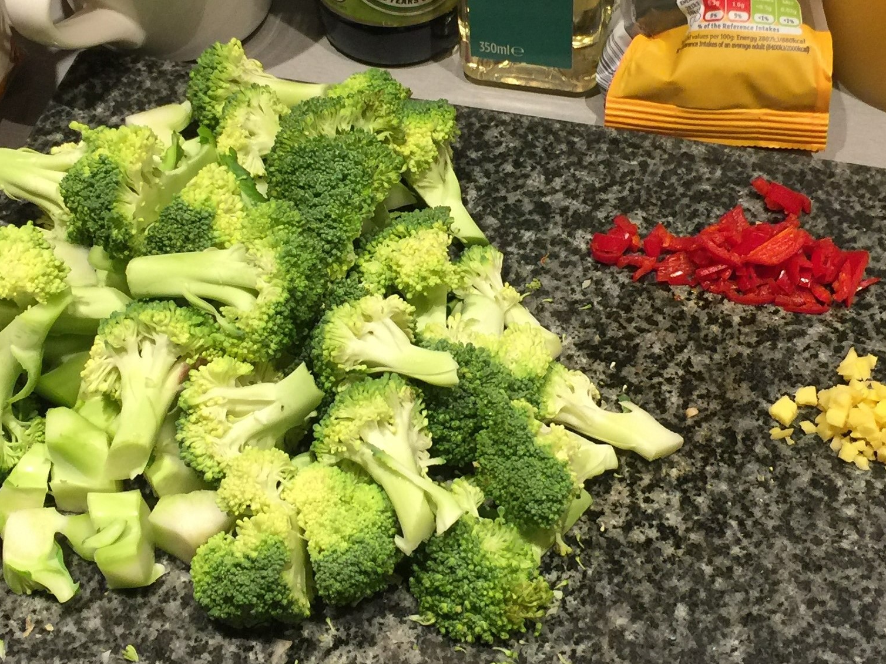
From the broccoli stem piece at <198, 277> to the chopped red pepper at <745, 255> it is 166 millimetres.
The overall length of the chopped red pepper at <745, 255> works out to 89 millimetres.
As far as I can tell, the broccoli stem piece at <198, 277> is 363 millimetres from the camera.
